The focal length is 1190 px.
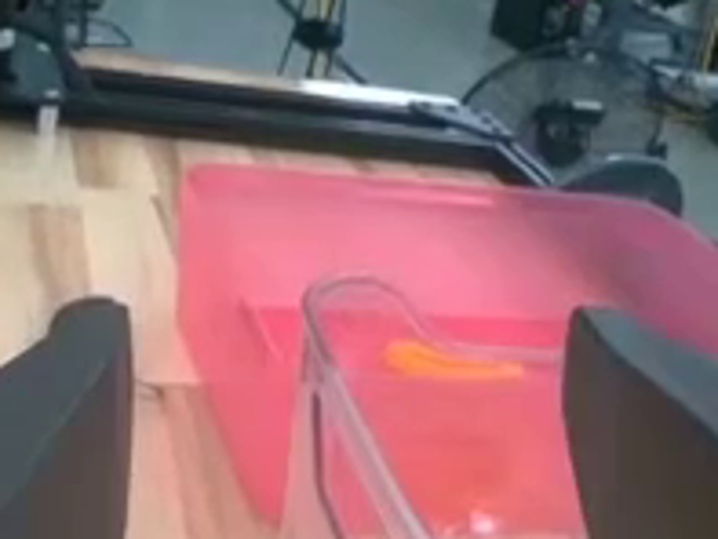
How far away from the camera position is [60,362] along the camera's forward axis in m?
0.090

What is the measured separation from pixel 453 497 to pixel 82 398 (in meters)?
0.347

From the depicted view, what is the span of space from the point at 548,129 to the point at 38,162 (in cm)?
247.5

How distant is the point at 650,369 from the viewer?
0.304 feet

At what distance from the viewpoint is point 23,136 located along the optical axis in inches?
27.55

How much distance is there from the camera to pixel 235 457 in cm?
44.7

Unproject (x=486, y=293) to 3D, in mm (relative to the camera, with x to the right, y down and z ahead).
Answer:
(62, 11, 605)

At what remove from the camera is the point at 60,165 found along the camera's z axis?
0.670 metres

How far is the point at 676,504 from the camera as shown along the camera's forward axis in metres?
0.088

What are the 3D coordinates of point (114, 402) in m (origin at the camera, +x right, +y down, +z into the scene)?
(-0.019, 0.010, 0.091)

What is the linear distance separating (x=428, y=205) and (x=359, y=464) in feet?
0.935

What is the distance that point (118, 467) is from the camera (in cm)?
9.5

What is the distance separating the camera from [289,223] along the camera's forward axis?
1.819ft

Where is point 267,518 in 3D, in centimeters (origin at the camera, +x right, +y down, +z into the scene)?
(-3.3, 8.6, 41.8)

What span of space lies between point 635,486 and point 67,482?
0.143 feet

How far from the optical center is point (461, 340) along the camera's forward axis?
1.903ft
